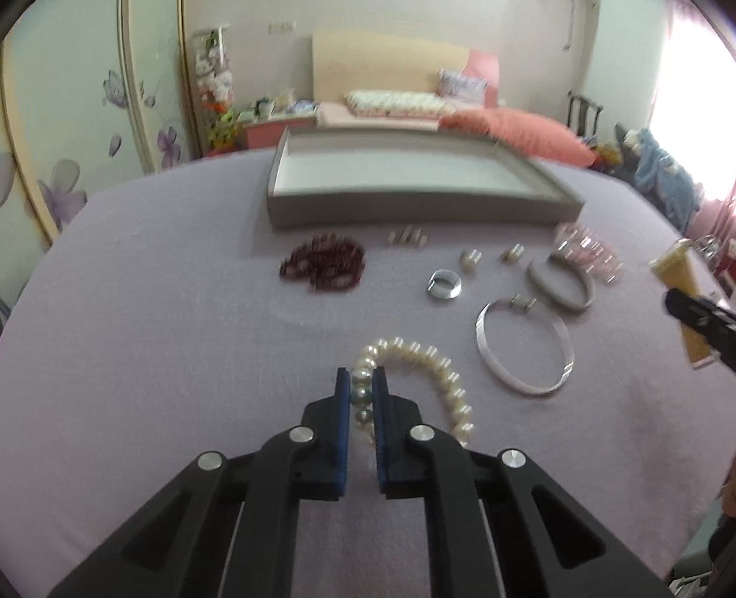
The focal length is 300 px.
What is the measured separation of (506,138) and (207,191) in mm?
1198

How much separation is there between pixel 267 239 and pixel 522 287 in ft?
0.66

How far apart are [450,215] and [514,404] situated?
172 millimetres

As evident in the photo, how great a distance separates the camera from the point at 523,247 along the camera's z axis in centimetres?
23.9

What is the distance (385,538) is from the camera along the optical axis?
96 mm

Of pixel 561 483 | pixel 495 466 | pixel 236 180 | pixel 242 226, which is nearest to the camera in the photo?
pixel 495 466

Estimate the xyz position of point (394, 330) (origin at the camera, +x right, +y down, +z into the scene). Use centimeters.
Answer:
(1.6, 1.8, 17.2)

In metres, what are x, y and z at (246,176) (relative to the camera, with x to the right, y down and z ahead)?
(-0.142, -0.145, 0.308)

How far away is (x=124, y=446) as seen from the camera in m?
0.11

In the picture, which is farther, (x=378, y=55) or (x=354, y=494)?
(x=378, y=55)

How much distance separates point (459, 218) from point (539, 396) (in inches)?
6.78

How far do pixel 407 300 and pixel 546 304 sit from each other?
0.11m

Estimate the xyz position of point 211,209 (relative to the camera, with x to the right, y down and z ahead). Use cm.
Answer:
(-15.6, -9.0, 25.7)

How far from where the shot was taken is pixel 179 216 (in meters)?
0.25

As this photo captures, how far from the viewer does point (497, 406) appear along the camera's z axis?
141 mm

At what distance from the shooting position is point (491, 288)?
0.20m

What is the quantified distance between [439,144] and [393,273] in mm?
291

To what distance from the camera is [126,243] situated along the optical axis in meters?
0.22

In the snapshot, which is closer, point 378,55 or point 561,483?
point 561,483

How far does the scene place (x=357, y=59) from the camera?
5.088 feet

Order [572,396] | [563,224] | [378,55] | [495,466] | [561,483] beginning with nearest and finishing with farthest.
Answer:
1. [495,466]
2. [561,483]
3. [572,396]
4. [563,224]
5. [378,55]

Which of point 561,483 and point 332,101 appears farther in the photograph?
point 332,101

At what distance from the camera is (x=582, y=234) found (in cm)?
26.9
